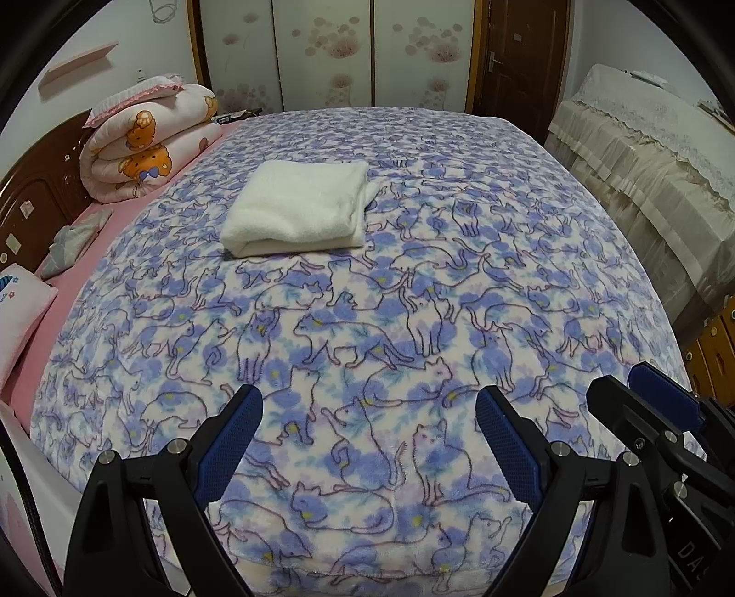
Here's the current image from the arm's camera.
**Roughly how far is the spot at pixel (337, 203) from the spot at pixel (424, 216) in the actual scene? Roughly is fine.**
~163 mm.

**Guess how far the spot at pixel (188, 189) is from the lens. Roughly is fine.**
~667 mm.

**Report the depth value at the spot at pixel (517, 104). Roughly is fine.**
~1897 mm.

